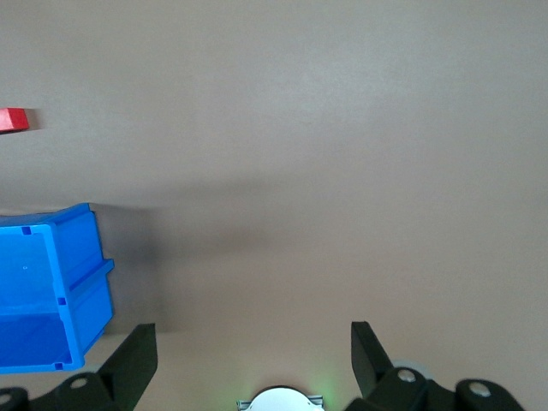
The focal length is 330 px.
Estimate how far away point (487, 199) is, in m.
0.610
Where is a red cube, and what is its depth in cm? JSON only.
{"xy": [13, 120], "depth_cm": 55.6}
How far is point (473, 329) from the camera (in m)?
0.673
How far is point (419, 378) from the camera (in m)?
0.102
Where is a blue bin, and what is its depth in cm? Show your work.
Pixel: (80, 257)
Edges: (57, 211), (57, 370)
Span in pixels = 370 - 211 = 159 px
Actual span ≈ 25.8 cm
Distance = focal length * actual span / span in pixels = 330 * 25.8 / 159 = 53.5 cm
